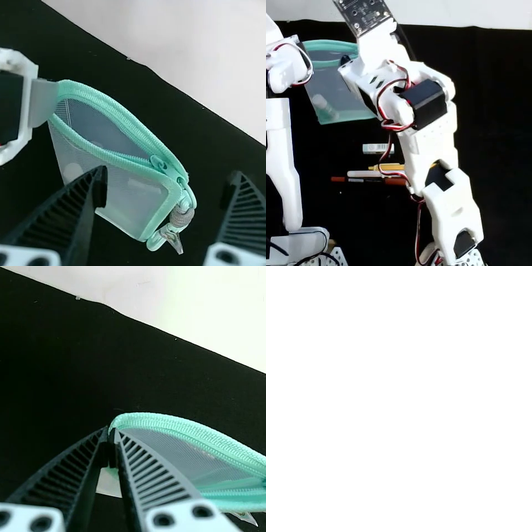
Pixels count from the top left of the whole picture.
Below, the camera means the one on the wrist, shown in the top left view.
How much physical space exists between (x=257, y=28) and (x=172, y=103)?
0.195m

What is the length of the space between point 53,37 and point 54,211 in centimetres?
54.5

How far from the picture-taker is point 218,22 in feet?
1.178

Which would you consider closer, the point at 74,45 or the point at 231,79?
the point at 231,79

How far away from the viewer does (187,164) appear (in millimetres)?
422

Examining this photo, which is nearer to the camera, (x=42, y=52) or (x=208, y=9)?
(x=208, y=9)

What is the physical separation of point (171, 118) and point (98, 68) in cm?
18.2

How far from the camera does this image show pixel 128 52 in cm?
50.6

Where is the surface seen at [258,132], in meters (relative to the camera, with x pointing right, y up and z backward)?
(0.210, 0.000, -0.443)

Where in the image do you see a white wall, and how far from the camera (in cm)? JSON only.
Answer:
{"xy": [234, 66], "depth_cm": 38.8}

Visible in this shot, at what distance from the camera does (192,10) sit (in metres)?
0.371

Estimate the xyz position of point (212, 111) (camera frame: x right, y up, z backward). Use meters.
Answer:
(0.149, 0.039, -0.490)

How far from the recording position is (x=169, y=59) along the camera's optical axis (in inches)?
17.96

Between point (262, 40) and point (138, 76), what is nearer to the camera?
point (262, 40)

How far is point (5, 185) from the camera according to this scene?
36.3 cm

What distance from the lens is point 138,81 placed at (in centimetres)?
51.6

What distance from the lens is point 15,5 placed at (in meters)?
0.619

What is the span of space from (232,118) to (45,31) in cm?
43.4
